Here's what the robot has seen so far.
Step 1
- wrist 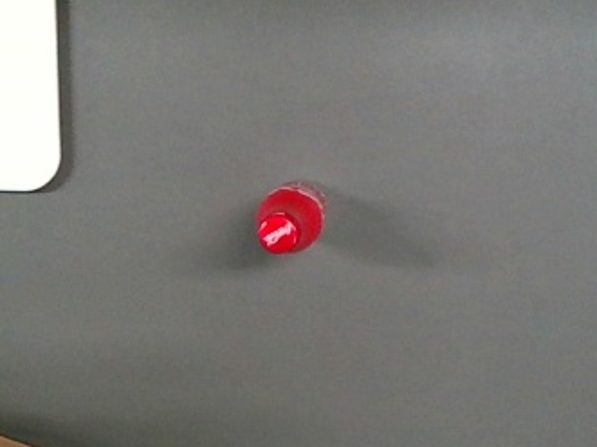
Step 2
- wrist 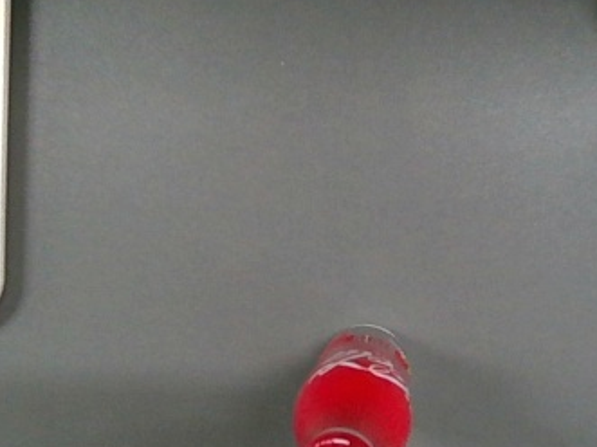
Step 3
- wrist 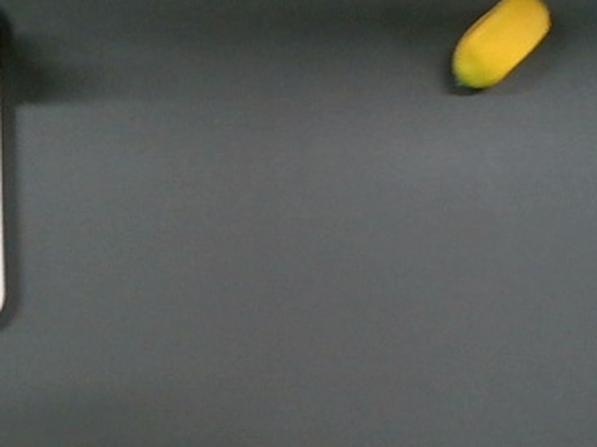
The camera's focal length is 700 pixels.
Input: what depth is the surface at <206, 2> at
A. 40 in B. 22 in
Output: B
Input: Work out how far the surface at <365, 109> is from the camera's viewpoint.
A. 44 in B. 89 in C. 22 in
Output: C
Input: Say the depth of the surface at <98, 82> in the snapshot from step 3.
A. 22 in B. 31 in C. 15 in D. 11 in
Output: A
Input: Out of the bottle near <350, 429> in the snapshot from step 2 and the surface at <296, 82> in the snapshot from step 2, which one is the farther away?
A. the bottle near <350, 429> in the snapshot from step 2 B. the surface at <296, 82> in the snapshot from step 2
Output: B
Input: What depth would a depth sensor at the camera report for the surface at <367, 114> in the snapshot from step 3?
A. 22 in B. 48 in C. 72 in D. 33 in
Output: A
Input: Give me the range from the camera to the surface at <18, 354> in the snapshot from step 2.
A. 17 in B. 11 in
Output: A
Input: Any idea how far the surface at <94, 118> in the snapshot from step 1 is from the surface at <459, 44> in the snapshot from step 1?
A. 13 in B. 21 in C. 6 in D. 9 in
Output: A
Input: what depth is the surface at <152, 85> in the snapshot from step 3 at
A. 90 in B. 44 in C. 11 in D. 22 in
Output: D
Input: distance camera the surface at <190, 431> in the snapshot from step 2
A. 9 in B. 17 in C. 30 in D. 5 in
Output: B
